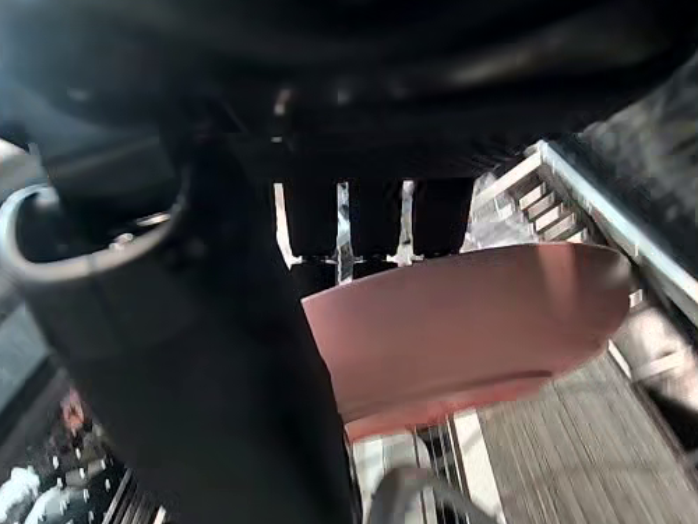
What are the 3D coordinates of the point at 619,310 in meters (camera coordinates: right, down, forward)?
(0.063, 0.011, 0.098)

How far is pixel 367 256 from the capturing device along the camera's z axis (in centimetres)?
13.1

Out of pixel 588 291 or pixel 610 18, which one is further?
pixel 588 291

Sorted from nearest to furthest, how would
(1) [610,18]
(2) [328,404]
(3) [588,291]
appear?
(1) [610,18], (2) [328,404], (3) [588,291]

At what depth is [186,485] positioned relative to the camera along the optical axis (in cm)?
5.9

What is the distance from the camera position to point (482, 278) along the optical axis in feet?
0.301

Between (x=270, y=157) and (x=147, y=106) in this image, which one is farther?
(x=270, y=157)

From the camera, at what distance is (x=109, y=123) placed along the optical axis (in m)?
0.050

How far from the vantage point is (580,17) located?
0.154ft

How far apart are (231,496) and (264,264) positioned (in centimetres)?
3.6

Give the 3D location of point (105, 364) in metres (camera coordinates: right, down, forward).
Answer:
(-0.030, 0.012, 0.050)

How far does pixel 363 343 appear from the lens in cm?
8.5

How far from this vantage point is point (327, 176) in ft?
0.268

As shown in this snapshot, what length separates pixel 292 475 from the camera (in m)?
0.062

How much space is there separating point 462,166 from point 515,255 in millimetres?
28

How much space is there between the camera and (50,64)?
46 mm

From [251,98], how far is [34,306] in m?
0.034

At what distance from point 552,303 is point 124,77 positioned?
8.9 centimetres

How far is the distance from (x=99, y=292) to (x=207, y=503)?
3.7cm

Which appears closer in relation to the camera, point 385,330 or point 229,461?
point 229,461

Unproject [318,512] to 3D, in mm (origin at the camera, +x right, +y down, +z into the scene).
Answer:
(-5, 41, 67)

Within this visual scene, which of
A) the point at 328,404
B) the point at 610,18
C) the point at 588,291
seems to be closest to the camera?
the point at 610,18

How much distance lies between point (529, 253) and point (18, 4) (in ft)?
0.303
